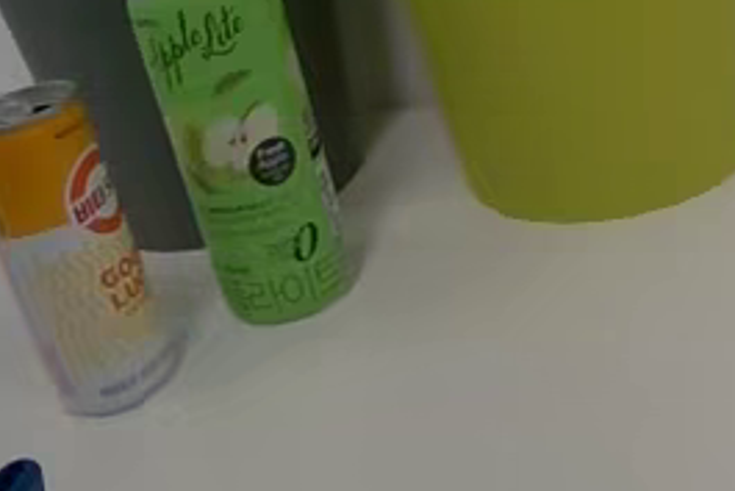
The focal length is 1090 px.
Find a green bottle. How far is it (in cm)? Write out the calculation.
Pixel: (212, 31)
Endpoints: (161, 113), (298, 67)
Size in pixels = √((298 - 161)² + (113 - 67)²) = 145 px
Real size ≈ 6.1 cm
Depth = focal length × real size / size in pixels = 1090 × 6.1 / 145 = 45.9 cm
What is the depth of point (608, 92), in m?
0.49
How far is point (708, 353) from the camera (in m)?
0.41
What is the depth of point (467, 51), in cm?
50.9
